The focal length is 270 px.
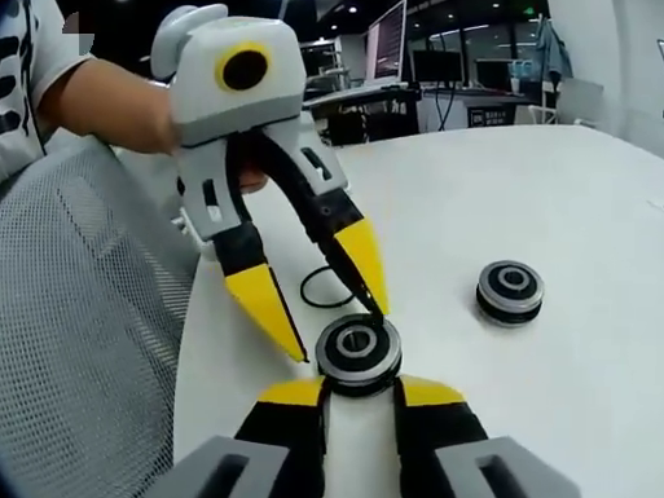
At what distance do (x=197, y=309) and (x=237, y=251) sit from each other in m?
0.113

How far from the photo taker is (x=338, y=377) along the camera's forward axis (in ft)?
0.371

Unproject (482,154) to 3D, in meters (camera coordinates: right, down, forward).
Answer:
(0.245, -0.158, 0.384)

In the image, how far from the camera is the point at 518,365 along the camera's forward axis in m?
0.107

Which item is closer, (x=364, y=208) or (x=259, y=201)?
(x=364, y=208)

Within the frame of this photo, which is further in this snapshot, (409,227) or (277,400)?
(409,227)

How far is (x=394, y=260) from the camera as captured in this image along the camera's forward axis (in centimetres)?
20.2

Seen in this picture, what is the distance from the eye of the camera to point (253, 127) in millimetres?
145

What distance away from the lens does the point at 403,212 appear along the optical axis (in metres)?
0.260

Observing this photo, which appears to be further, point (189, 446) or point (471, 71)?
point (471, 71)

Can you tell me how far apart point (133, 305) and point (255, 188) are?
140mm

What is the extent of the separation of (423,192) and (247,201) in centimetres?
24.1

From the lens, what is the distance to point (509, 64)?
1777 millimetres

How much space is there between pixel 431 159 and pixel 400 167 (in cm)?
5.9

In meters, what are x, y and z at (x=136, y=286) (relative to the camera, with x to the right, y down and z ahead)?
(-0.166, 0.031, 0.188)

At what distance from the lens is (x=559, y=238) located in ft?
0.579

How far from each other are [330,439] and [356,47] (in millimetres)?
5241

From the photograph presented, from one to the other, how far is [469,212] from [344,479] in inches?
9.43

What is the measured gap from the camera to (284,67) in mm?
119

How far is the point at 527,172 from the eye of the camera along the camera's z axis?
11.85 inches

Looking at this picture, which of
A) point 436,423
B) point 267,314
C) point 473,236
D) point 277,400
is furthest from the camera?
point 473,236

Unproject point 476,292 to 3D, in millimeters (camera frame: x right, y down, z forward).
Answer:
(86, 27, 146)

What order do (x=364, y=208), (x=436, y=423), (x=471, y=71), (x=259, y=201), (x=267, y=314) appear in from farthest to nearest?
(x=471, y=71), (x=259, y=201), (x=364, y=208), (x=267, y=314), (x=436, y=423)
